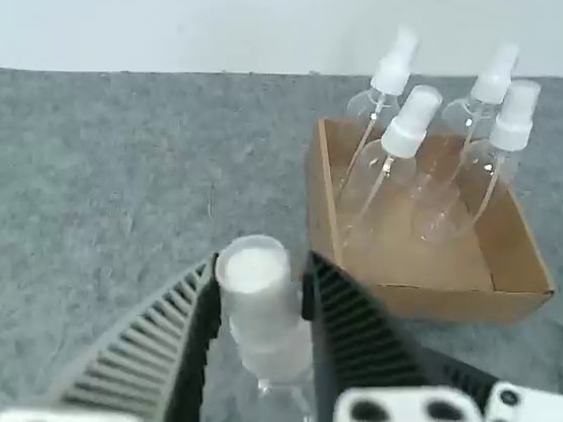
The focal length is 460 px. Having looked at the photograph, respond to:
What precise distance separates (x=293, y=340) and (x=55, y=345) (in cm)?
22.2

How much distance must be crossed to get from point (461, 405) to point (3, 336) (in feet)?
1.051

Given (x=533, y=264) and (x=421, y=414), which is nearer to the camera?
(x=421, y=414)

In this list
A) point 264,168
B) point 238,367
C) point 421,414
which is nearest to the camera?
point 421,414

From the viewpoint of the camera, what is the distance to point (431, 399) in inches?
2.92

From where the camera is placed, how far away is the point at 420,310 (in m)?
0.335

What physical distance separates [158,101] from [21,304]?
23.3 cm

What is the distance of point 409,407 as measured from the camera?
2.83 inches

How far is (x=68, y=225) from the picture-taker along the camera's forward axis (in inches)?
14.15

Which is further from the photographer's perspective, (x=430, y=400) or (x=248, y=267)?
(x=248, y=267)

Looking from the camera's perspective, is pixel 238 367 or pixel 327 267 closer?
pixel 327 267

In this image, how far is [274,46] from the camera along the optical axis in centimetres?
54.1

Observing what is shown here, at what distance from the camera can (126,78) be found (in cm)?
47.6

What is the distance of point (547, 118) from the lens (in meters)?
0.517

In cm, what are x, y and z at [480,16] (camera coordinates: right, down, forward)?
(22.8, -22.3, 53.1)

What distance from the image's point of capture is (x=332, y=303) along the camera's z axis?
4.21 inches

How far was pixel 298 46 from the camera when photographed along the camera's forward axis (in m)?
0.545

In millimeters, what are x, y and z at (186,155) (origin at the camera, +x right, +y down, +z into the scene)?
(-87, -52, 421)

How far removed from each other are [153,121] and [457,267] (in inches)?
12.11

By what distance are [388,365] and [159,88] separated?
1.455ft

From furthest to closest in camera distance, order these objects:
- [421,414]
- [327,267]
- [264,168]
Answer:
[264,168] → [327,267] → [421,414]

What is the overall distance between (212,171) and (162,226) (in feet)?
0.238

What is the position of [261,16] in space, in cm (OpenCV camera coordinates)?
(-2.3, -21.8, 51.3)
